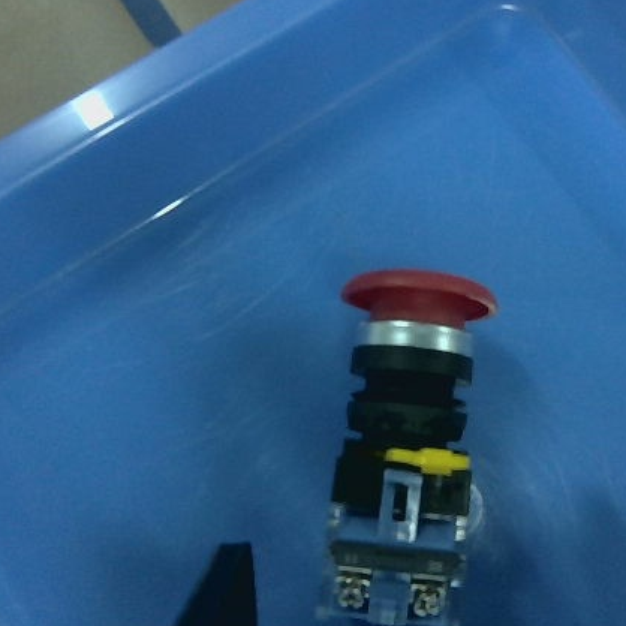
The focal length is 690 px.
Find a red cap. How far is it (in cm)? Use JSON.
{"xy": [418, 295], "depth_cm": 15.9}
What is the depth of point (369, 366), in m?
0.16
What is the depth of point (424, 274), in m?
0.16
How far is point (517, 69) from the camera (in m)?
0.21
